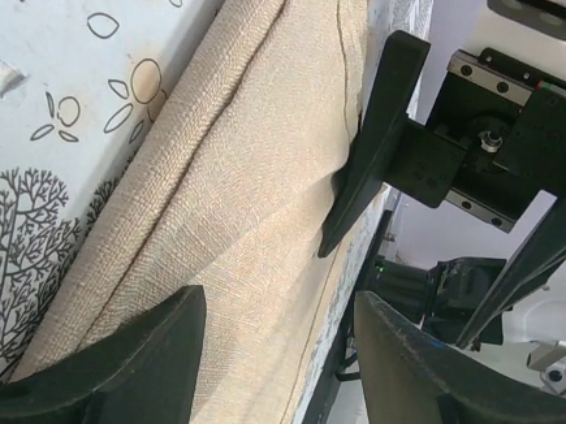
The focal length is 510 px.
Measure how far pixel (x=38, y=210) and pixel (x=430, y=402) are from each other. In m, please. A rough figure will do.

Approximately 0.07 m.

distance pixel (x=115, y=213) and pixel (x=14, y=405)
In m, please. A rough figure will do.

Approximately 0.05 m.

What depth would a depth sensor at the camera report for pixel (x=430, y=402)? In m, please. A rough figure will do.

Approximately 0.07 m.

